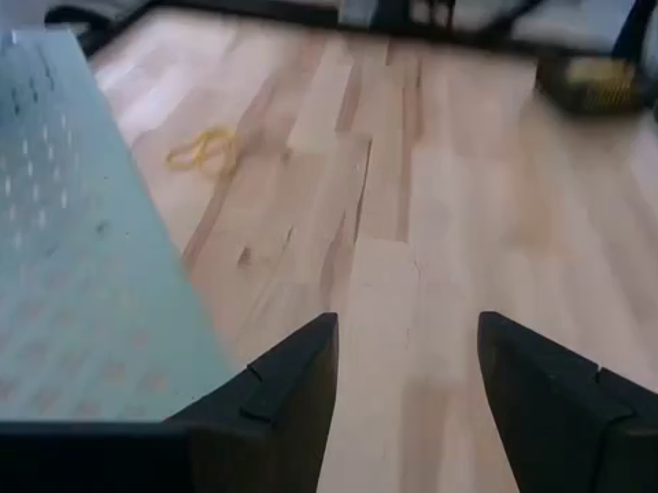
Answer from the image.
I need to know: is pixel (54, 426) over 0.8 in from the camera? yes
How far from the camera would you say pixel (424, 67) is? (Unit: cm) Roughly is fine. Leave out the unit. 61
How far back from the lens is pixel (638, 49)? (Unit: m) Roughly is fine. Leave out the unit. 0.59
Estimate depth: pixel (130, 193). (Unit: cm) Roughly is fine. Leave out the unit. 17
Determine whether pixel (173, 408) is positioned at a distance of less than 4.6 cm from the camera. no
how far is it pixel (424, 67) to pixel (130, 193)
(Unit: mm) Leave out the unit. 539
